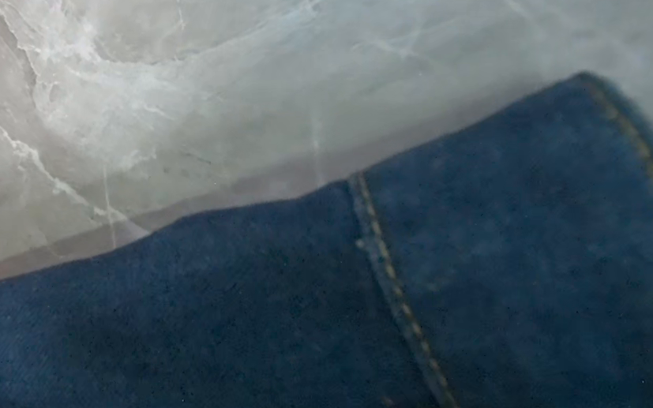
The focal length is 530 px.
Give me the direct distance from point (91, 45) to point (429, 352). [mm] 136 mm
Give me the direct distance from point (114, 225) to point (200, 202). [mm] 32 mm
Give me the direct distance from point (272, 348) to point (384, 145). [mm] 52 mm
